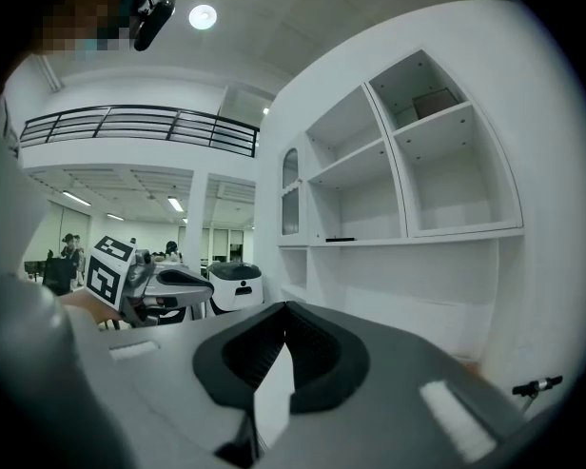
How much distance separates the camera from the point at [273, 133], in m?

1.745 meters

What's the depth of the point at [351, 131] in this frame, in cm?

69.0 centimeters

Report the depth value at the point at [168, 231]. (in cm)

471.8 centimeters

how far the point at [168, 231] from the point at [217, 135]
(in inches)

187.3 inches

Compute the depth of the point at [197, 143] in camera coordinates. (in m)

1.946 meters

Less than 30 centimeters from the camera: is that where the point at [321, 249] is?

Nope

